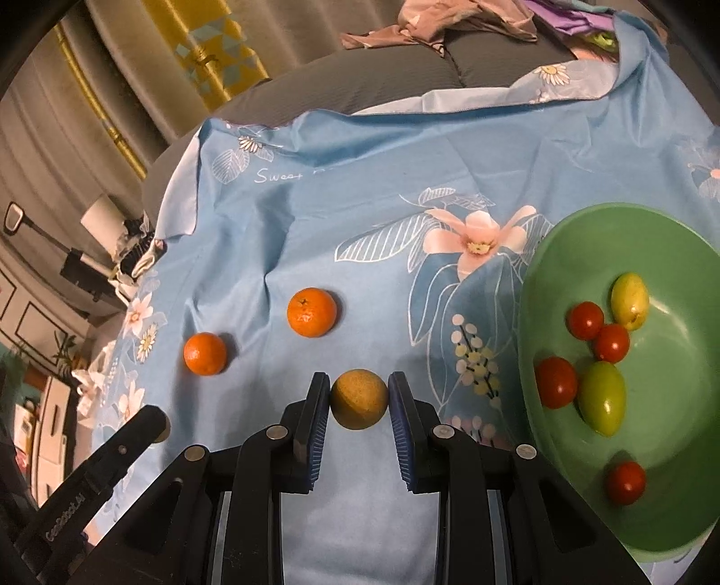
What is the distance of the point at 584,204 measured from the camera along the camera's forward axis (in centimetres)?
20.8

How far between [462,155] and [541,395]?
12.51 inches

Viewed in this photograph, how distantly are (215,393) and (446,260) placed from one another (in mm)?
245

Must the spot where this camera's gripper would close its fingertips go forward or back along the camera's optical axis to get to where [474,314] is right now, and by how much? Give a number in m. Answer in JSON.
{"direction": "forward", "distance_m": 0.034}

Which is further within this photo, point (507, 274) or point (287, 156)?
point (287, 156)

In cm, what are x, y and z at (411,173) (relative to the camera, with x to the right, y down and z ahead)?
(7.0, -17.7, 33.0)

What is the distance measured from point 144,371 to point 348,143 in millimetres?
483

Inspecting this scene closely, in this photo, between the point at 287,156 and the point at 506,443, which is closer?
the point at 506,443

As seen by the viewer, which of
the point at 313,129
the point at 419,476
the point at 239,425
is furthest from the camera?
the point at 313,129

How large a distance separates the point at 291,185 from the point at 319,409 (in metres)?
0.44

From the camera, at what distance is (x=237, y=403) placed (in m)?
0.23

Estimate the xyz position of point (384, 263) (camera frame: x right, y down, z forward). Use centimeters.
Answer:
(2.1, -3.9, 23.5)

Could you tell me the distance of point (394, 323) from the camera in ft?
0.71

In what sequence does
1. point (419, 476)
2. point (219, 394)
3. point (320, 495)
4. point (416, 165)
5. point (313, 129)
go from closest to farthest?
1. point (419, 476)
2. point (320, 495)
3. point (219, 394)
4. point (416, 165)
5. point (313, 129)

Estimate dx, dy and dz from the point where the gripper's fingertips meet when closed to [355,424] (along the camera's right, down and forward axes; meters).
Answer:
(-0.003, 0.012, -0.019)

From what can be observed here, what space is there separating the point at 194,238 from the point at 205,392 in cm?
38.8

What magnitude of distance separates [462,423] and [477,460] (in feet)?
0.27

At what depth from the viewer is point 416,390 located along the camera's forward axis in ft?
0.59

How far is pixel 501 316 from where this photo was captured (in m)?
0.17

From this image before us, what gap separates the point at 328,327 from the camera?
22.5 cm

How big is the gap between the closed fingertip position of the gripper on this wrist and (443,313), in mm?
79

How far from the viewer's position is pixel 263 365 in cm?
24.2

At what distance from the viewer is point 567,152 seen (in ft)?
0.78

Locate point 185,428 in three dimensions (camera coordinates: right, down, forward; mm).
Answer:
(-171, 118, 215)

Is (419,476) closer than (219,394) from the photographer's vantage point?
Yes

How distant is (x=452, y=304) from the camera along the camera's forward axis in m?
0.17

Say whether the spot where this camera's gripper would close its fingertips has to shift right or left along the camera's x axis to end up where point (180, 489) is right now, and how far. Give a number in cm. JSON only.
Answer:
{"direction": "left", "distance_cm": 4.9}
